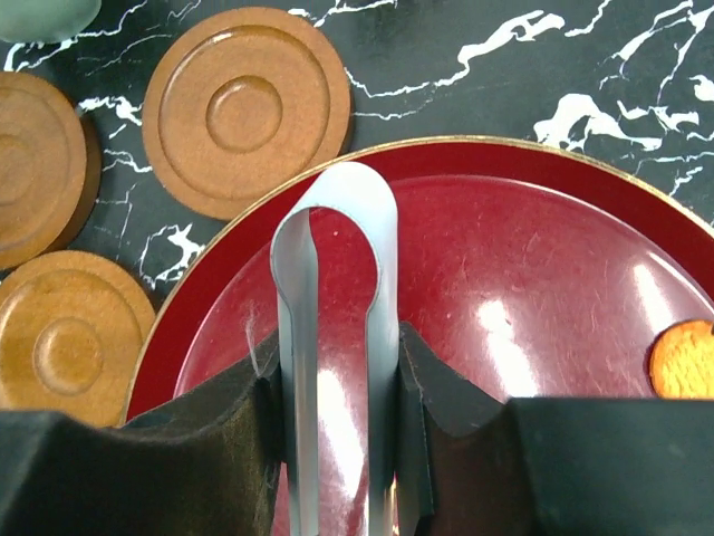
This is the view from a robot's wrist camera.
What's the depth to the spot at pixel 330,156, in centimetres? 23.0 centimetres.
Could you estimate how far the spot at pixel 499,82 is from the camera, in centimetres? Roughly 23.2 centimetres.
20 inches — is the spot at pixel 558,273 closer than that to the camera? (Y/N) Y
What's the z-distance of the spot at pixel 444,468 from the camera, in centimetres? Somewhere near 6.2 centimetres.
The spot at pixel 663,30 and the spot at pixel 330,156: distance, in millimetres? That's roughly 166 millimetres.
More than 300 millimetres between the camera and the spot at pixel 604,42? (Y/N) N
